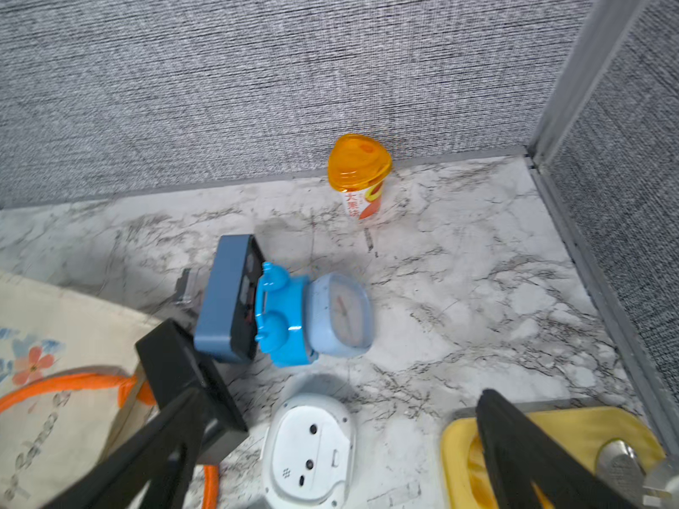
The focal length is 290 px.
The spot at pixel (519, 78) appears at a camera distance of 405 mm.
A string stretched from the spot at pixel (296, 100) to the spot at pixel (350, 303) would measure 299 mm.
Taking the white clock near (308, 449) as the reference, the spot at pixel (311, 23) is farther away by 49 mm.
In camera coordinates, the spot at pixel (350, 303) has a depth of 368 mm.
Judging by eye, the spot at pixel (420, 368) is 367 mm from the camera.
